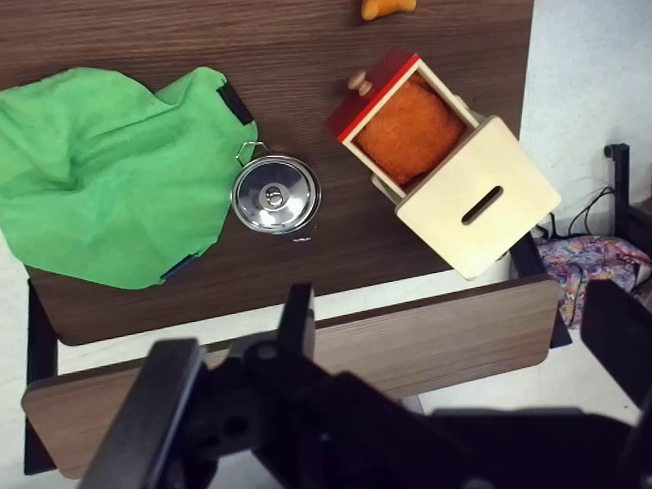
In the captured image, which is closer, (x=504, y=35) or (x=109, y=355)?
(x=504, y=35)

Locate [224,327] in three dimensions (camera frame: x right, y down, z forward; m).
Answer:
(-0.224, 0.184, 1.131)

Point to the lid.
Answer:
(275,195)

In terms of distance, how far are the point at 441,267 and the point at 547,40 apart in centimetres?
87.0

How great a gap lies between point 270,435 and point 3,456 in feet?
5.856

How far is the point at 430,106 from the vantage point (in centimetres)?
50.4

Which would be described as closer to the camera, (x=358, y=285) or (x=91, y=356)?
(x=358, y=285)

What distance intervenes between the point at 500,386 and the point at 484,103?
1309 millimetres

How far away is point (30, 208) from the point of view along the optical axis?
562mm

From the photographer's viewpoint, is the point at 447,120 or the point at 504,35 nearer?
the point at 447,120

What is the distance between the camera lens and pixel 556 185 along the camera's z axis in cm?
145.2

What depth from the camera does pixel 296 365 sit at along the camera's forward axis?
0.354ft

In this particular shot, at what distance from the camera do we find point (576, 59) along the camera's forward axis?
4.204 feet

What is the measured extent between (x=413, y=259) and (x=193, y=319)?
0.312 m

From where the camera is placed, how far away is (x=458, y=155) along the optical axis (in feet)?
1.618

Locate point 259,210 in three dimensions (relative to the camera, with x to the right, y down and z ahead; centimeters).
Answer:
(-7.8, -4.0, 59.5)

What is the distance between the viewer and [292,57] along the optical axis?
1.782ft

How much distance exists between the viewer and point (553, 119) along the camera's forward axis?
135.5 cm
